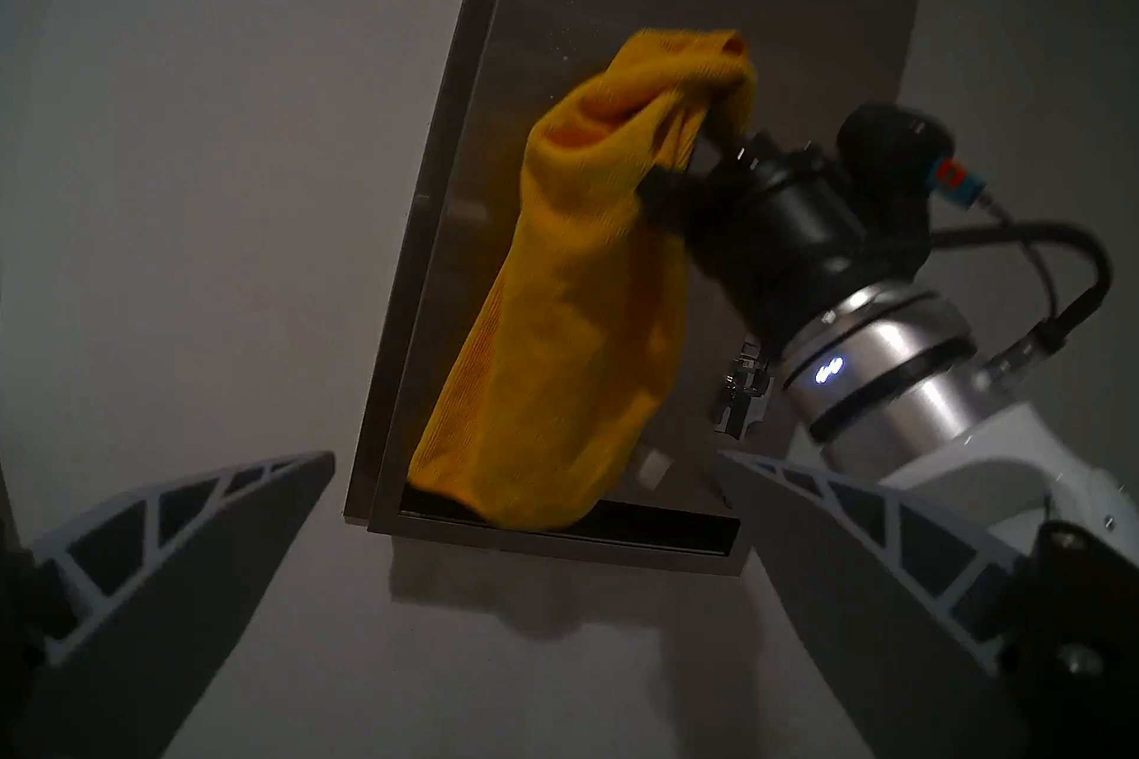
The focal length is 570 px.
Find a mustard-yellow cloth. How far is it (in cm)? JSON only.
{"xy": [563, 369], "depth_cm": 30.2}
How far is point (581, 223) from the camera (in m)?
0.28
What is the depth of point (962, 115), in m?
0.47
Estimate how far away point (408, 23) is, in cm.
37.1
